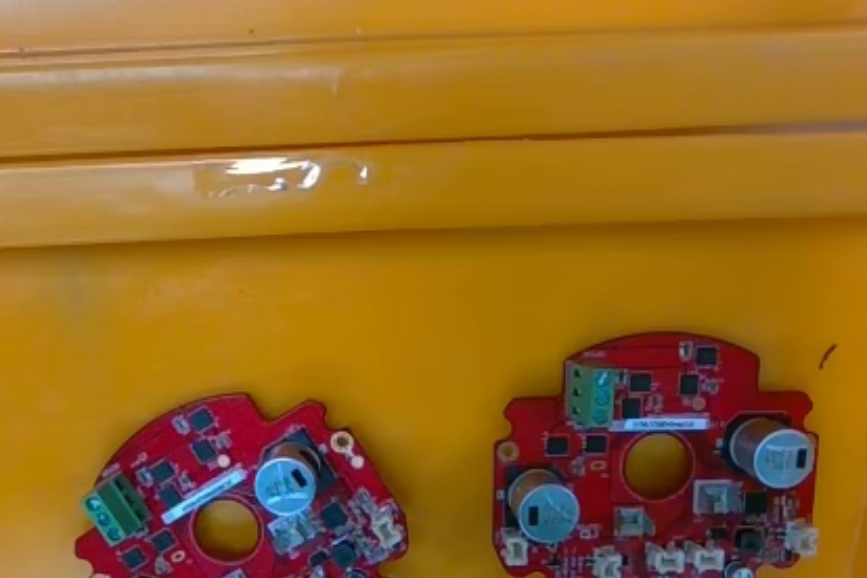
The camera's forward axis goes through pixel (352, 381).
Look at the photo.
### Give the green connector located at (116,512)'s coordinates in the camera frame, in mm, with axes x right, y down, z forward.
[-64, 35, 224]

### Tell me the coordinates of the metal cylinder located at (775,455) in the camera's frame of reference, where the axes are x right, y down, z forward, in mm.
[109, 19, 211]

